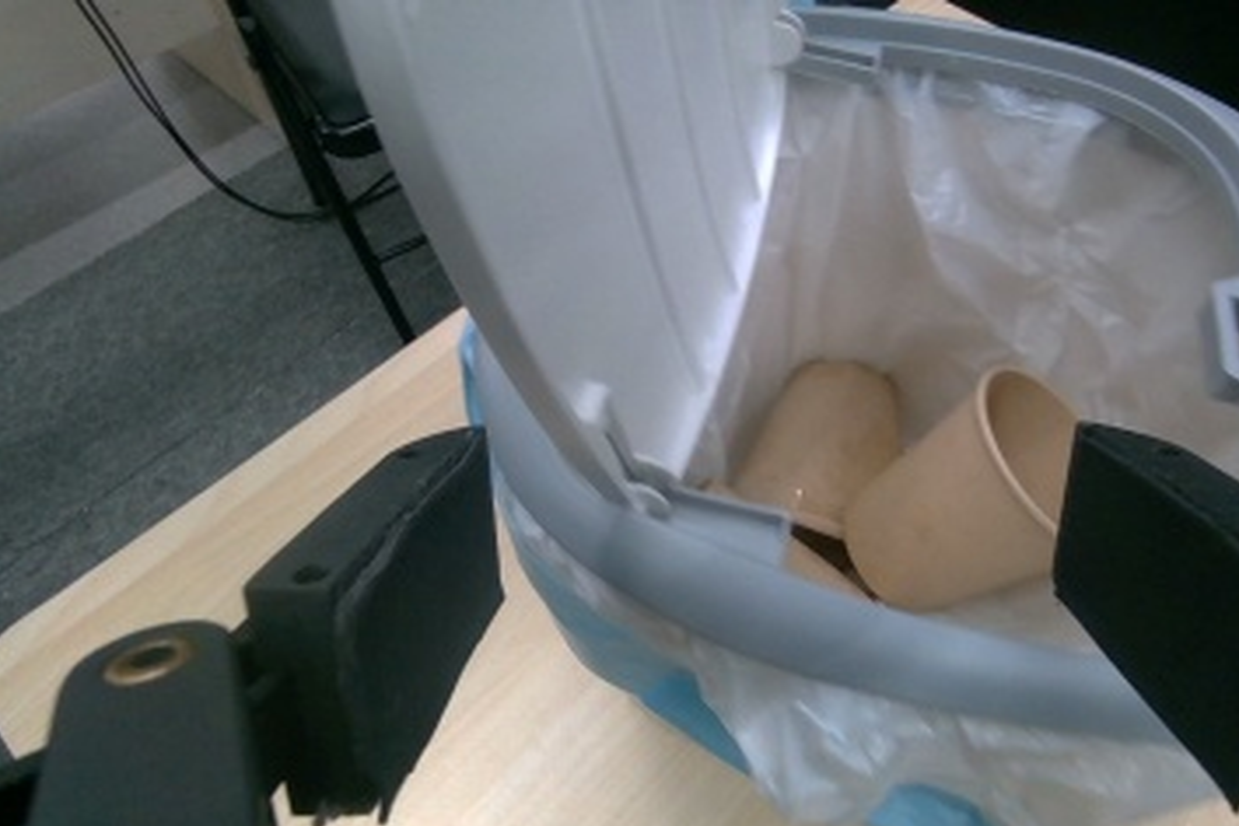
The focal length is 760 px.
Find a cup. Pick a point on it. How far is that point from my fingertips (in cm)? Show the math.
Where the fingertips would meet: pixel (768, 470), depth ≈ 11.4 cm
Cup: pixel (953, 516), depth ≈ 25.9 cm
Forward = object depth - fingertip depth = 25.9 - 11.4 = 14.5 cm
Right of the fingertips ≈ 7.6 cm
Down from the fingertips ≈ 2.5 cm
Total distance = √(forward² + right² + down²) = √(14.5² + 7.6² + 2.5²) = 16.6 cm
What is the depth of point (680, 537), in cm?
13.8
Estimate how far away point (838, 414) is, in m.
0.337
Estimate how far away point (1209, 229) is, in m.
0.205
